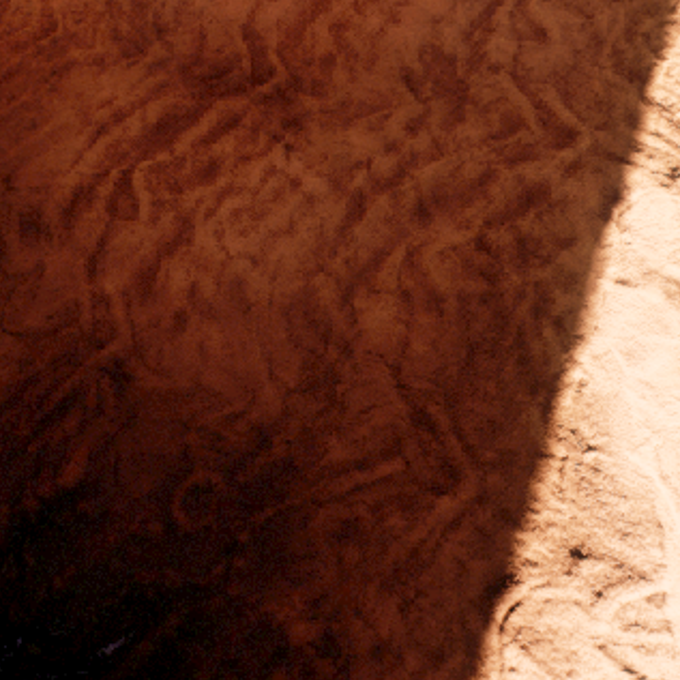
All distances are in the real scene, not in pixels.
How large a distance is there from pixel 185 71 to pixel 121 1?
73 cm

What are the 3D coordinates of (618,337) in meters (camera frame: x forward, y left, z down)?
(2.34, -0.93, -0.03)

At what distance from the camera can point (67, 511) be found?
2508 millimetres

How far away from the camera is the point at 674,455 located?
2167 millimetres

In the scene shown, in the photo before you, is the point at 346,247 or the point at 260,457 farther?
the point at 346,247

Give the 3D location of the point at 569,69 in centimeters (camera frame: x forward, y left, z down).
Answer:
(279, -99, -117)

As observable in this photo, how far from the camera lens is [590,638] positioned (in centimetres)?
207

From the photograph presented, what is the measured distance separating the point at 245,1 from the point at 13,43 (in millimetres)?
1347

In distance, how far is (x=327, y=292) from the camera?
259 cm

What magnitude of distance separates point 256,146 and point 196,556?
1632 mm

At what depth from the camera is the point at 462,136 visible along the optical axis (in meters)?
2.74

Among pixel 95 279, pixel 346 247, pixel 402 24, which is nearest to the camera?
pixel 346 247

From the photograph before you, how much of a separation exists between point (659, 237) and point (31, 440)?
2.40 m

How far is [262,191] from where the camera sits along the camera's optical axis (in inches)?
112

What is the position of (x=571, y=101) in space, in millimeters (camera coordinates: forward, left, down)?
(2728, -966, -998)

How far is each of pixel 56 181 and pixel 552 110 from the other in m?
2.24

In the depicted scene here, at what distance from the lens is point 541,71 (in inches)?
110

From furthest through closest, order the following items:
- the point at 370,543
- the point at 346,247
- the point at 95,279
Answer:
1. the point at 95,279
2. the point at 346,247
3. the point at 370,543

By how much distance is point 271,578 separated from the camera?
2303mm

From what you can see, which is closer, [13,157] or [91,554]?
[91,554]

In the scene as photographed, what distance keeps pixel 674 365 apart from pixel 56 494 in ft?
6.97

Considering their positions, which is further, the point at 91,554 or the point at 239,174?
the point at 239,174

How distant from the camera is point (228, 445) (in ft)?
8.11
